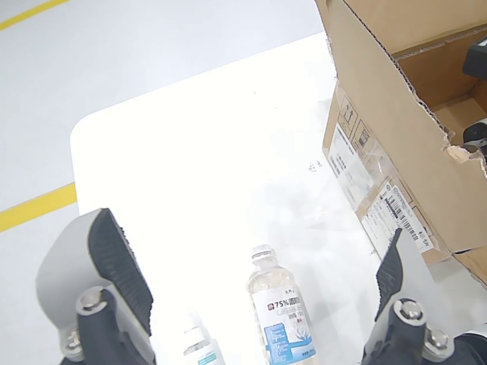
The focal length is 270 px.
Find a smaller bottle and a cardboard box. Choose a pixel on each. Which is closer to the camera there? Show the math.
Smaller bottle: pixel (205, 363), depth ≈ 35.1 cm
Cardboard box: pixel (403, 13), depth ≈ 31.2 cm
Comparison: 31.2 < 35.1
Closer to the camera: cardboard box
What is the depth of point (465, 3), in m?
0.318
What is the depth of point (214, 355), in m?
0.359
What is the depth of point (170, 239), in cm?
44.3
